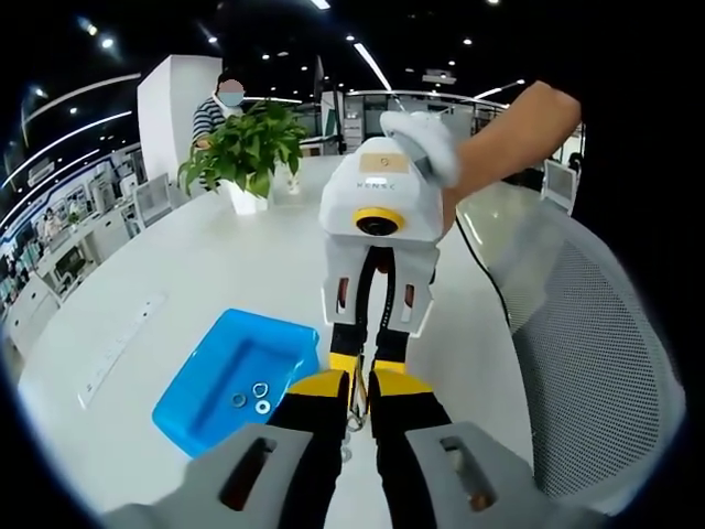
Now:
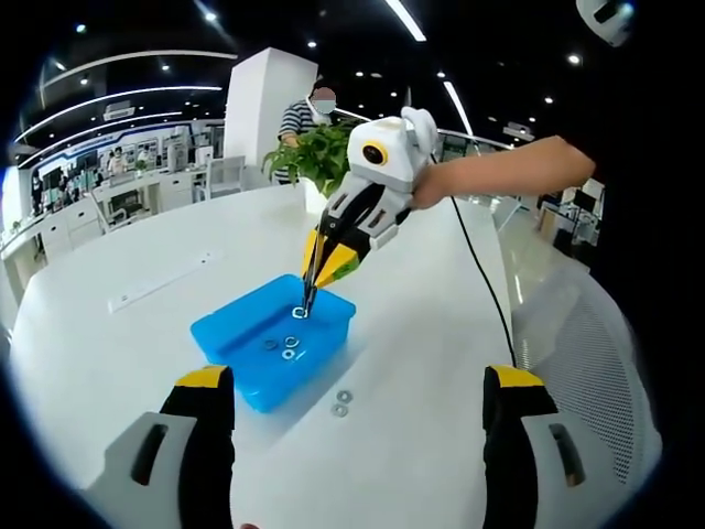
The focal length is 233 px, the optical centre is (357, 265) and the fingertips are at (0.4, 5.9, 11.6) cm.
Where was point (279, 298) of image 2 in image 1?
[230, 340]
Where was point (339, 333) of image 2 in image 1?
[309, 364]
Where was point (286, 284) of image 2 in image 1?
[233, 322]
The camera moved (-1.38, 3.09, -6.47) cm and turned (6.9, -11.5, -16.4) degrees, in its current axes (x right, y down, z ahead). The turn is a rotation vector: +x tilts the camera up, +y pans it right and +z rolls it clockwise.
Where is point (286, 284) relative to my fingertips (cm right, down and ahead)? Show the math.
In image 1: (233, 322)
Lens distortion: large, but it has little effect on this depth
Corrected for the turn = (233, 322) rotated by (-6.9, 11.5, 16.4) degrees = (271, 317)
Parallax in y = 317 - 284 = 33 px
Pixels from centre = 317 - 265 = 52 px
Depth = (focal length · move down - pixels from centre · move ahead) / parallax = (233 · 3.09 - 52 · (-6.47)) / 33 = (719.97 - (-336.44)) / 33 = 1056.41 / 33 = 32.0 cm
Right of the camera ≈ -10.0 cm
Down from the camera ≈ 2.8 cm
From the fingertips = (right, down, depth) - fingertips = (-10.0, 2.8, 32.0) - (0.4, 5.9, 11.6) = (-10.4, -3.1, 20.4) cm
Between the fingers? no
